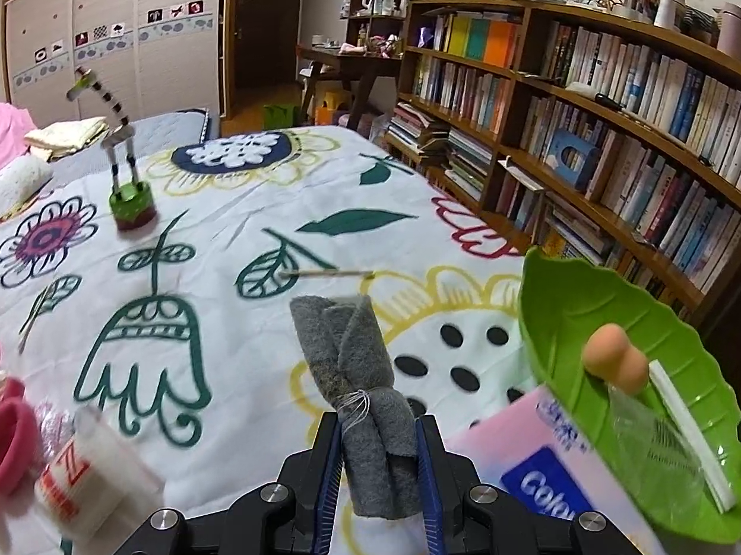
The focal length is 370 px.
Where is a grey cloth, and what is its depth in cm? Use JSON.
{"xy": [340, 337], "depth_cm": 12.1}
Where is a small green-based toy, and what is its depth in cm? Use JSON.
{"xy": [132, 201], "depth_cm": 26.2}
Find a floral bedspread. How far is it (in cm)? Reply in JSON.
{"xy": [165, 324], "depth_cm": 21.2}
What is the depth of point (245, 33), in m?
3.203
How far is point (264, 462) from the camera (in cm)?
16.7
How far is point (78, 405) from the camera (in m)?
0.162
